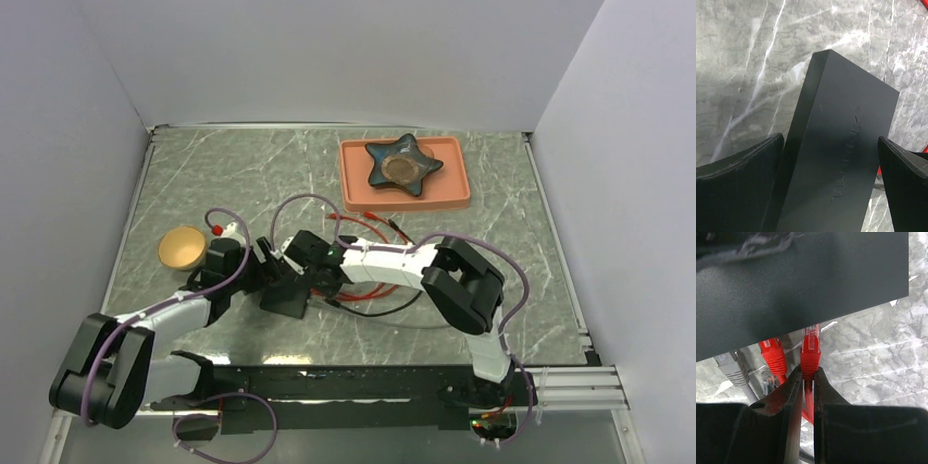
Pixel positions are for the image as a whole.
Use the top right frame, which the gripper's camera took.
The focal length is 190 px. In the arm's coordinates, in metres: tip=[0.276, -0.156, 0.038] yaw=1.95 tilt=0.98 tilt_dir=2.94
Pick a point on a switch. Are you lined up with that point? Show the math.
Switch: at (837, 145)
Spot straight below the gripper: (828, 139)
Error right in the picture ≈ 0.006 m
Error up in the picture ≈ -0.004 m
Picture right, in the arm's axes = (cos(yaw), sin(yaw)) = (cos(1.95), sin(1.95)) = (-0.370, 0.929)
Picture up, in the arm's axes = (-sin(yaw), cos(yaw)) = (-0.929, -0.370)
Move = error right × picture right + error up × picture up = 0.006 × (-0.370, 0.929) + (-0.004) × (-0.929, -0.370) = (0.001, 0.007) m
Target = tip + move = (0.276, -0.156) + (0.001, 0.007) = (0.277, -0.149) m
Distance to move = √(0.001² + 0.007²) = 0.007 m
Lined up (within 0.02 m)? 0.007 < 0.02, so yes
